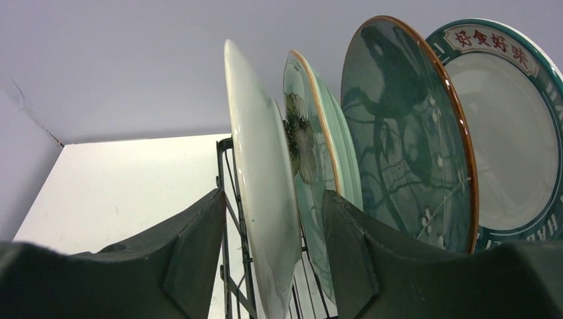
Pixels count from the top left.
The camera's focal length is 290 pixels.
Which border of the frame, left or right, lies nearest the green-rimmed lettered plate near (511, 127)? Right.
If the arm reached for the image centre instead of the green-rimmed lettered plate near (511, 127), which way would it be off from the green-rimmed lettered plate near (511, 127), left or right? Left.
